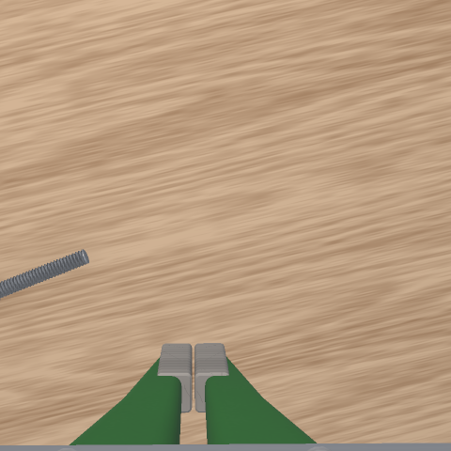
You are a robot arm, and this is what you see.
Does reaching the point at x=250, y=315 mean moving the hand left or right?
right

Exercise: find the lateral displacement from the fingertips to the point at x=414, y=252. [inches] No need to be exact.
right 3 inches

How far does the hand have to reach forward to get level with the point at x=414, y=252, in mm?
around 30 millimetres

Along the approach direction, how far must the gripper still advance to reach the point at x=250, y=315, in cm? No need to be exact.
around 3 centimetres

